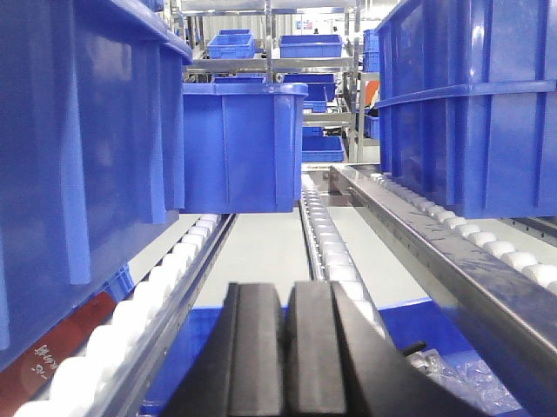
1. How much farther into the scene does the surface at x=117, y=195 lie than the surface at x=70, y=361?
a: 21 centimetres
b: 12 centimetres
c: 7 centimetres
c
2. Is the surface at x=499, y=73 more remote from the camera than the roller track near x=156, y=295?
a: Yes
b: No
a
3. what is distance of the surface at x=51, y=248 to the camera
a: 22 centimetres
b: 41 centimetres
a
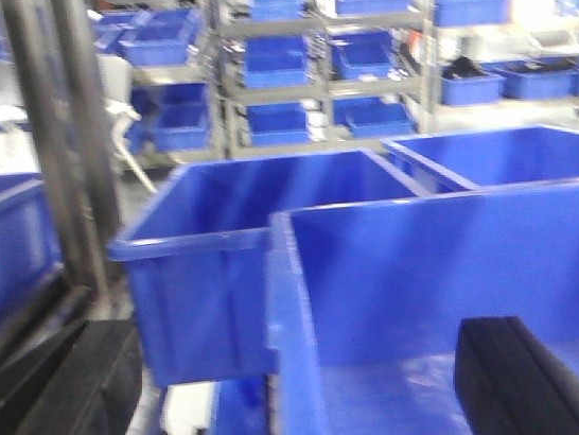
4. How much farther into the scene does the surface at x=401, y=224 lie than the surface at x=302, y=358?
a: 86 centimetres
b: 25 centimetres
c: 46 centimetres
b
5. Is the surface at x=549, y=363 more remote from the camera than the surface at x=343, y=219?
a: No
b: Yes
a
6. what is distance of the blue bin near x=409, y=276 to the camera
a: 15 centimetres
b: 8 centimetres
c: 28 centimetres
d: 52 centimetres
d
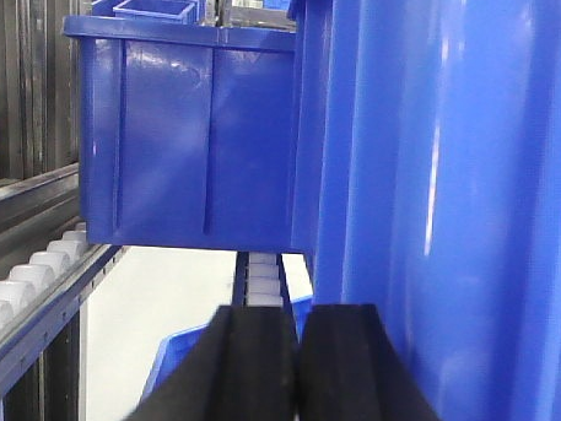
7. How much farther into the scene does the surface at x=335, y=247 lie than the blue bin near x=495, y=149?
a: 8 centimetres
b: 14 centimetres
b
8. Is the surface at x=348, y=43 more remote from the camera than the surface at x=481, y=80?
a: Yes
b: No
a
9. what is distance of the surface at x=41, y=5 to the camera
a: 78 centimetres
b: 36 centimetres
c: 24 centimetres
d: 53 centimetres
a
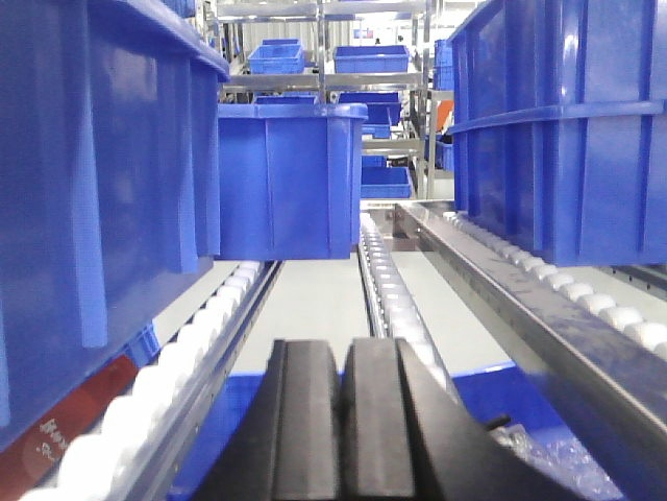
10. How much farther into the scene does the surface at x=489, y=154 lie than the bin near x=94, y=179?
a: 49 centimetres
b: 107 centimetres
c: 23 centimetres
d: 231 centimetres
a
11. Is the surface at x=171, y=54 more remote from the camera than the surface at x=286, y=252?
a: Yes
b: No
b
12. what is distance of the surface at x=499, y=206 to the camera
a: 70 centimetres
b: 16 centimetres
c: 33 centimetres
a
